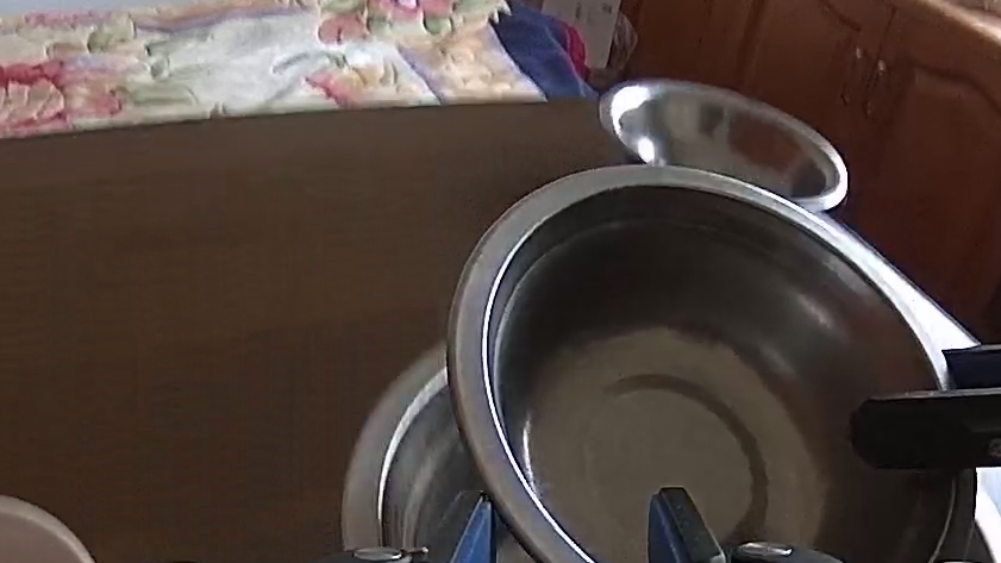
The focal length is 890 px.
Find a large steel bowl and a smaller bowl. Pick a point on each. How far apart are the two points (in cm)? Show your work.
Large steel bowl: pixel (646, 326), depth ≈ 22.3 cm
Smaller bowl: pixel (661, 123), depth ≈ 47.7 cm
Gap in the image plane ≈ 10.8 cm
Depth gap = 47.7 − 22.3 = 25.4 cm
Straight-line distance = √(gap in the image plane² + depth gap²) = √(10.8² + 25.4²) = 27.6 cm
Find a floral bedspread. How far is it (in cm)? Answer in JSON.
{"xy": [382, 42], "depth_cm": 125.2}
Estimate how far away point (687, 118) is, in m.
0.49
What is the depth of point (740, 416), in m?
0.22
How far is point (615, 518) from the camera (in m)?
0.19
